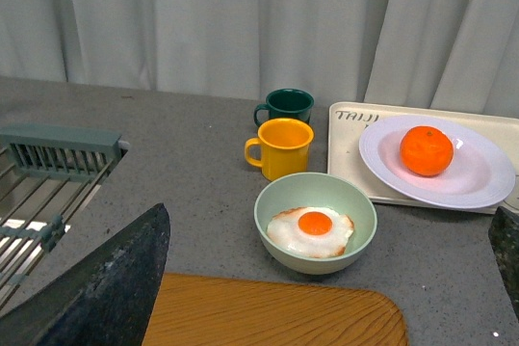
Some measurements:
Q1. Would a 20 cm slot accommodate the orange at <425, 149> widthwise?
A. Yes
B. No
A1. A

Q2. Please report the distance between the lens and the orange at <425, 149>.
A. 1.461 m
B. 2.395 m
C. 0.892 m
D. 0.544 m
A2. D

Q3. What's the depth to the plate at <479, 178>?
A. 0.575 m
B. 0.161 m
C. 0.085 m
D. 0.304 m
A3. A

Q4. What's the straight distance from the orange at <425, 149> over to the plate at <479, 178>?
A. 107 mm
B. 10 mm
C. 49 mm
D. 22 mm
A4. A

